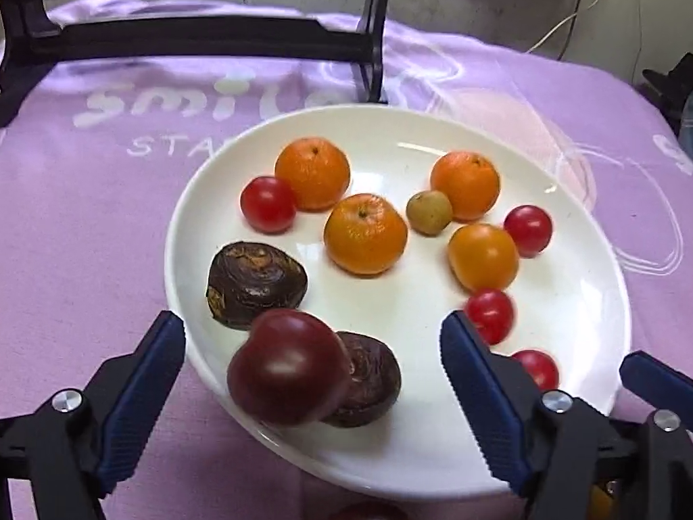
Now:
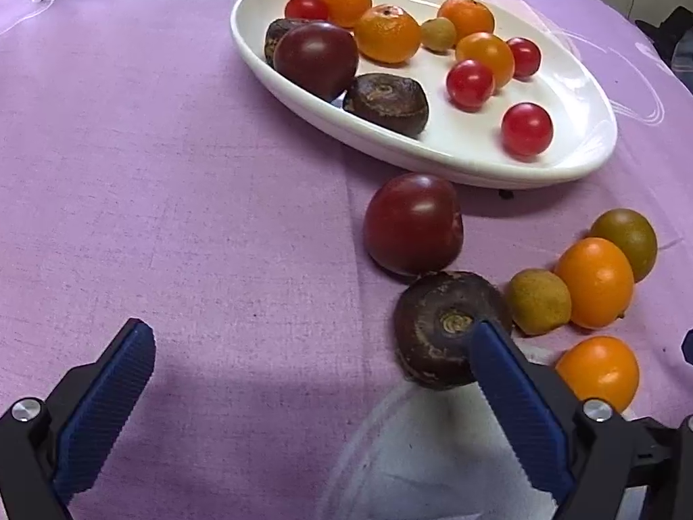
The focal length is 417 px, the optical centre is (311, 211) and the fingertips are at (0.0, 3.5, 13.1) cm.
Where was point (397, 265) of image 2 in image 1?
out of view
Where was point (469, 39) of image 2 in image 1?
[466, 233]
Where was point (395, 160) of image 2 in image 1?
[352, 488]
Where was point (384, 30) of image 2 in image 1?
[360, 238]
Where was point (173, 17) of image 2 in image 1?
[118, 192]
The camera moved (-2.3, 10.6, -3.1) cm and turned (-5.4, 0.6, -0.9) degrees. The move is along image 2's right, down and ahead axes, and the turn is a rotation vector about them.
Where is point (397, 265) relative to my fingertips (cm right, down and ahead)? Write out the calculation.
Same point in image 1: out of view, so can't triangulate
Estimated depth: about 14.7 cm
Right of the camera = (x - centre x) * depth / focal length = (397 - 311) * 14.7 / 417 = 3.0 cm
Down from the camera = (y - centre y) * depth / focal length = (265 - 211) * 14.7 / 417 = 1.9 cm
Offset = (right, down, depth) - fingertips = (3.0, 1.9, 14.7) - (0.0, 3.5, 13.1) = (3.0, -1.6, 1.6) cm
Between the fingers? no
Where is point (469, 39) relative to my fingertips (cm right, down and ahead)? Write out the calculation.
Same point in image 1: (466, 233)
Lens distortion: too large to triangulate
Estimated depth: about 23.7 cm
Right of the camera: about 10.1 cm
Down from the camera: about -11.0 cm
Offset = (right, down, depth) - fingertips = (10.1, -11.0, 23.7) - (0.0, 3.5, 13.1) = (10.1, -14.5, 10.6) cm
Between the fingers? no
